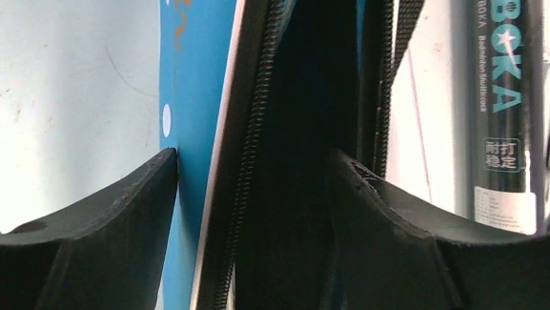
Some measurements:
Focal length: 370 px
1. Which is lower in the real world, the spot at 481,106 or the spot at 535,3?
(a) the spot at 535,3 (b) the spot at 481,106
b
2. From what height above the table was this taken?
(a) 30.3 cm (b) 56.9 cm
a
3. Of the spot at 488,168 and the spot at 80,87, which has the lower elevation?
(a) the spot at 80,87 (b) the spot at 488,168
a
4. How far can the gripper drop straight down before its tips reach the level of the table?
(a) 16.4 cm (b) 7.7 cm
a
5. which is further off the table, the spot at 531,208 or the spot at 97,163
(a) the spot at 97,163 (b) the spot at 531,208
b
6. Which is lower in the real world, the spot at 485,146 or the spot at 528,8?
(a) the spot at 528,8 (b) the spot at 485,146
b
